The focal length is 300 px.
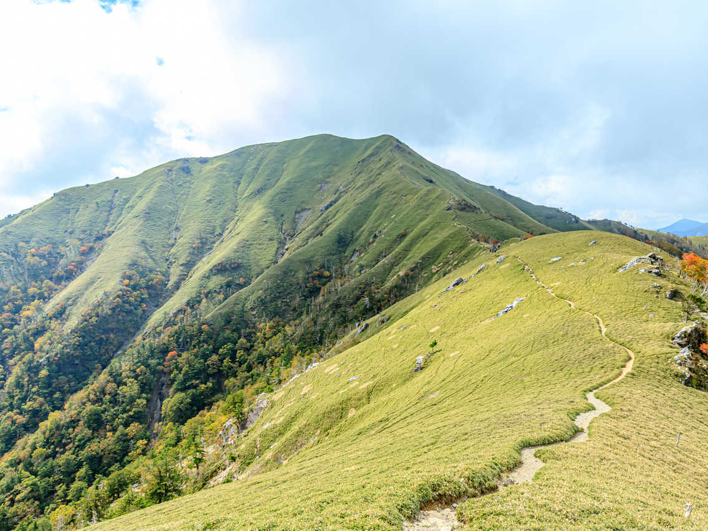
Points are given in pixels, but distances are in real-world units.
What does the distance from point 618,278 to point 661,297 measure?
39.3ft

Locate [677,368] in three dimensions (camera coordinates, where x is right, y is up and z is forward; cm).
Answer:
(4270, -1373, 3665)

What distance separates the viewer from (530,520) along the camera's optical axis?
15646 mm

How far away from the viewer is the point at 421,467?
78.2ft

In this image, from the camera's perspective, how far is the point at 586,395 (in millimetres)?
34175

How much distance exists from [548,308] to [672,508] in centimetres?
5487

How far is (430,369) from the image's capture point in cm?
6323

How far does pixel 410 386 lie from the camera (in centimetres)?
6076

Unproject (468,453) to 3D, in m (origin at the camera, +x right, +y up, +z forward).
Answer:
(10.01, -16.25, 24.97)

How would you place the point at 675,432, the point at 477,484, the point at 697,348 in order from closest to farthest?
the point at 477,484, the point at 675,432, the point at 697,348

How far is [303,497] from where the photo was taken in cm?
2405

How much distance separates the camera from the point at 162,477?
73.4 metres

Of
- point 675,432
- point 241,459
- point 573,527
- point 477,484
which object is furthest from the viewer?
point 241,459

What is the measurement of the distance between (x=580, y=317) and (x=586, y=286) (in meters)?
19.9

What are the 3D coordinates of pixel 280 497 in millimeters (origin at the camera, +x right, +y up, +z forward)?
(-6255, -20420, 26448)

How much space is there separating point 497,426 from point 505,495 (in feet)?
44.6

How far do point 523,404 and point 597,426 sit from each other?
8.85 metres

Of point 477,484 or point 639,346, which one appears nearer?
point 477,484

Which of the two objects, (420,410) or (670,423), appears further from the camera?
(420,410)

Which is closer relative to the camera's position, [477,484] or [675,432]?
[477,484]

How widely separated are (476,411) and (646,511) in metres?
22.3

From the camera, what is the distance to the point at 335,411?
6571cm

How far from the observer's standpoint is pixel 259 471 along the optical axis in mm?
65749
